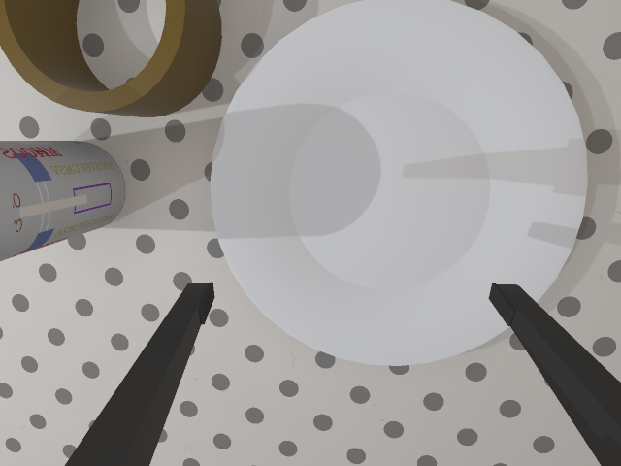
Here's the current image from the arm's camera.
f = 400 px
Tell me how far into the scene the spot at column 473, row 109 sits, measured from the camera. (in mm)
It's roughly 205 millimeters from the lens.
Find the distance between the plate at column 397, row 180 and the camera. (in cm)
That's 22.0 centimeters.
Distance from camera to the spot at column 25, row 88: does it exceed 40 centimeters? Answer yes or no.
no
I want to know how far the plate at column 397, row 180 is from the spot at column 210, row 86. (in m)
It comes to 0.117 meters.
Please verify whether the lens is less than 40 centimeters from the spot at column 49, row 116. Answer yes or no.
yes
